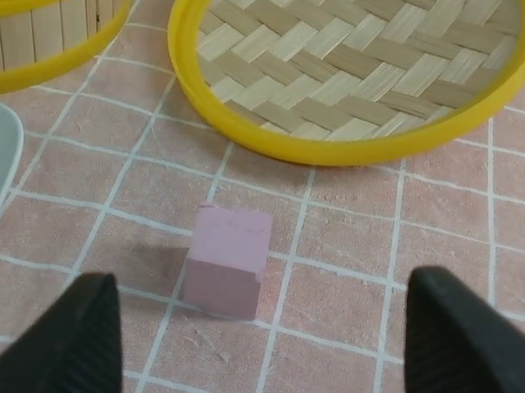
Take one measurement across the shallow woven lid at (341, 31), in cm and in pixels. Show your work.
Physical span ~ 19.1 cm
Edge pixels: (197, 48), (521, 12)
Span in the image = sqrt((521 - 197)**2 + (48 - 12)**2) = 326 px
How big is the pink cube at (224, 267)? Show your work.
Physical span ~ 4.7 cm
Edge pixels: (215, 313), (236, 211)
Span in the image = sqrt((236 - 215)**2 + (313 - 211)**2) = 104 px
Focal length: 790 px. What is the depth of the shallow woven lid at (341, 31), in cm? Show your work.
Depth = focal length * physical span / span in the image = 790 * 19.1 / 326 = 46.3 cm
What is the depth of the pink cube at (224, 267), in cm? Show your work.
Depth = focal length * physical span / span in the image = 790 * 4.7 / 104 = 35.7 cm
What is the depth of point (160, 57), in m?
0.493
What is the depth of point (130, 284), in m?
0.367
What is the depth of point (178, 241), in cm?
38.8
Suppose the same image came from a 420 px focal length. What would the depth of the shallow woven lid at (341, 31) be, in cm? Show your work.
Depth = focal length * physical span / span in the image = 420 * 19.1 / 326 = 24.6 cm
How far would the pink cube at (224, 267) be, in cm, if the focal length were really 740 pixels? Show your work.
Depth = focal length * physical span / span in the image = 740 * 4.7 / 104 = 33.4 cm
